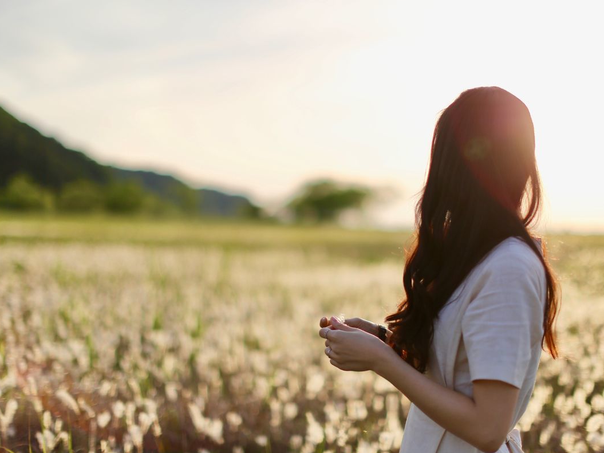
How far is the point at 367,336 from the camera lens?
5.34ft

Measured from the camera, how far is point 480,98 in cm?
155

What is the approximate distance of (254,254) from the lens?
1861 cm

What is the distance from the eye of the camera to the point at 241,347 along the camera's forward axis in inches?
223

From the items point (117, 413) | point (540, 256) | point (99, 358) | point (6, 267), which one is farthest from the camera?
point (6, 267)

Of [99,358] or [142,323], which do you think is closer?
[99,358]

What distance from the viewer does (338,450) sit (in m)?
3.36

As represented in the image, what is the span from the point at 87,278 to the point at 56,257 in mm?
2355

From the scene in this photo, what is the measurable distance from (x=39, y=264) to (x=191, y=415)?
7.73m

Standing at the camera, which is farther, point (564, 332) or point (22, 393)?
point (564, 332)

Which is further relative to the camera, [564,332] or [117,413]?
[564,332]

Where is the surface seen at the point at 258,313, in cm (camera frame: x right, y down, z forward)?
(-66, 134, 788)

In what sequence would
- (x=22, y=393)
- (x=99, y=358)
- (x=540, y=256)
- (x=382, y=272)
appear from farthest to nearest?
1. (x=382, y=272)
2. (x=99, y=358)
3. (x=22, y=393)
4. (x=540, y=256)

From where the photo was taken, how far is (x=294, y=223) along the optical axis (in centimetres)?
5903

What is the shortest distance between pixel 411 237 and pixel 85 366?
3.48 m

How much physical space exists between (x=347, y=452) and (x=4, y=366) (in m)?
3.13

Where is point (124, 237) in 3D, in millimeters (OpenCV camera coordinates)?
(-7006, 432, 20536)

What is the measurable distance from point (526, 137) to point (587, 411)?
8.59 ft

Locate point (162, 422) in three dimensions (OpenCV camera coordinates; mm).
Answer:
(-1046, 1477, 3903)

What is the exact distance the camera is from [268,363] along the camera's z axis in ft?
18.1

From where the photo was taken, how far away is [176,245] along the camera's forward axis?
757 inches

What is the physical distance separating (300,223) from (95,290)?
183ft

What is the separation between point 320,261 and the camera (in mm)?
17568
